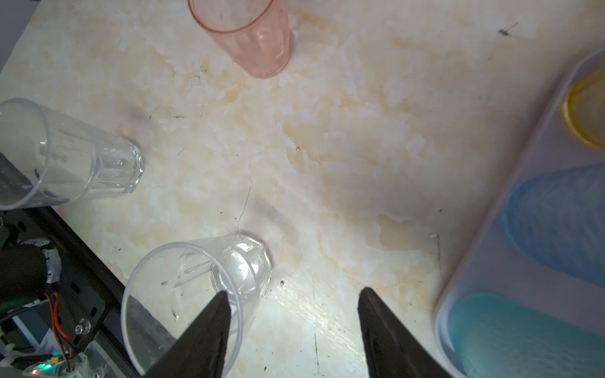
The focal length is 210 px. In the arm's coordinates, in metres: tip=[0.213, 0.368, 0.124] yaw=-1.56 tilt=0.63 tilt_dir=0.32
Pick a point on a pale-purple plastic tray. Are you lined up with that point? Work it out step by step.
Pale-purple plastic tray: pixel (494, 269)
Where the gripper would land if it went straight down: (316, 251)
Offset right in the picture: about 0.145 m
Offset up in the picture: about -0.009 m
Picture right, in the arm's axes = (cos(yaw), sin(yaw)) = (cos(-1.56), sin(-1.56)) = (0.011, -1.000)
Picture up, in the arm's axes = (-sin(yaw), cos(yaw)) = (1.000, 0.011)
Move = offset right * picture right + offset up * picture up = 0.145 * (0.011, -1.000) + (-0.009) * (1.000, 0.011) = (-0.007, -0.145) m
Goal = tip + move = (0.213, 0.368) + (-0.007, -0.145) = (0.206, 0.223) m
Distance to move = sqrt((-0.007)^2 + (-0.145)^2) = 0.145 m
Lined up (within 0.02 m)? 0.145 >= 0.02, so no
